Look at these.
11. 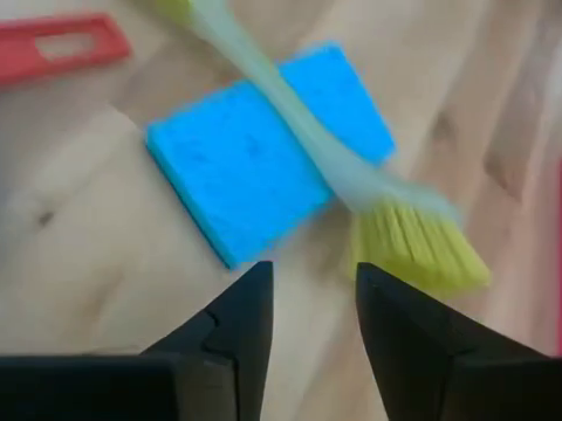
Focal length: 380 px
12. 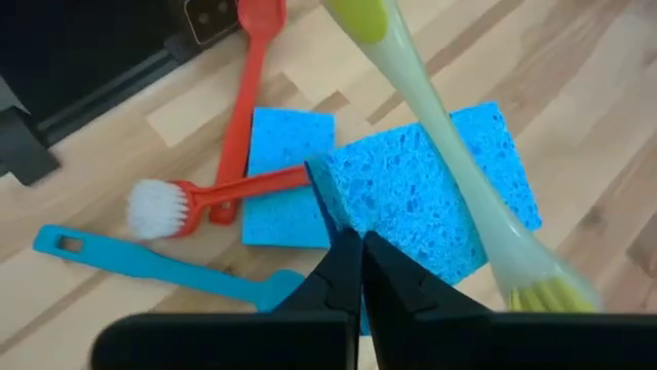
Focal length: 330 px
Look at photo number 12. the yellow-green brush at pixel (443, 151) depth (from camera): 12.4 centimetres
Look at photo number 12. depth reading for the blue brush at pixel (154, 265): 22.8 centimetres
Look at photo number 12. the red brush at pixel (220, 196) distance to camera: 22.7 centimetres
